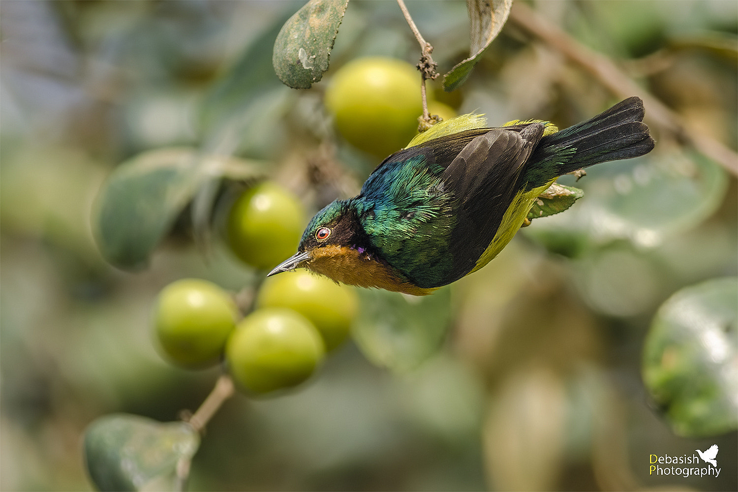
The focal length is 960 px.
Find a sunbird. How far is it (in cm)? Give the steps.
Location: (457, 198)
Opposite edges: (268, 274), (643, 112)
Apparent size = sqrt((643 - 268)^2 + (274 - 112)^2) = 408 px
Real size ≈ 10.0 cm
Depth = focal length * real size / apparent size = 960 * 10.0 / 408 = 23.5 cm
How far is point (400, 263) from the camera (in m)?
0.242
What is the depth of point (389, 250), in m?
0.243
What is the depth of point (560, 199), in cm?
24.8
